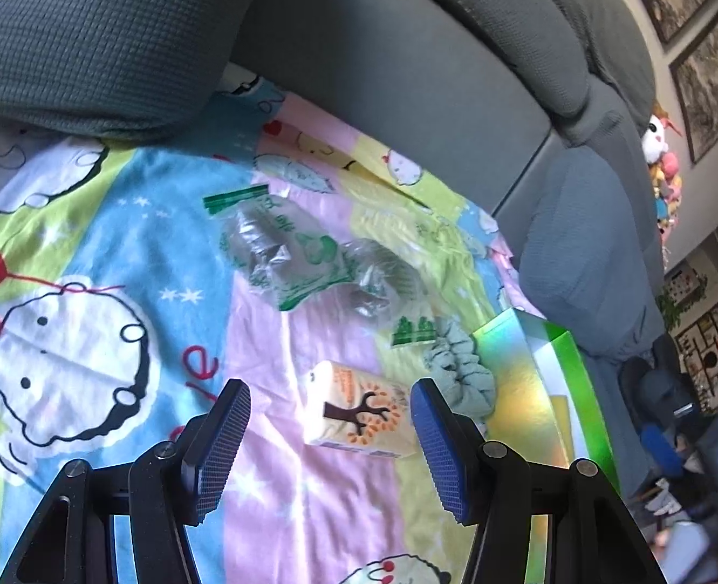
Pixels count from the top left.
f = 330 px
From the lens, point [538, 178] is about 59.0 cm away.
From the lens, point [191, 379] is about 16.1 cm away.
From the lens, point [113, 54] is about 14.7 cm away.
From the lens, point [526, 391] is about 25.2 cm away.
